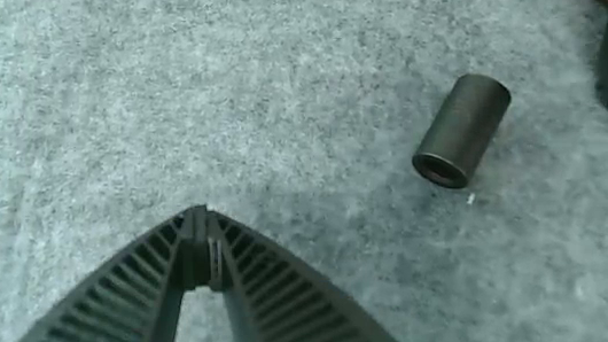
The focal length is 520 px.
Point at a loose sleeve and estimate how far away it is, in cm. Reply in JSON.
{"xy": [462, 131], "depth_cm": 15.8}
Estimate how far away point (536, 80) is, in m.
0.181
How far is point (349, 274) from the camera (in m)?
0.158
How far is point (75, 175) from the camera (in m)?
0.175
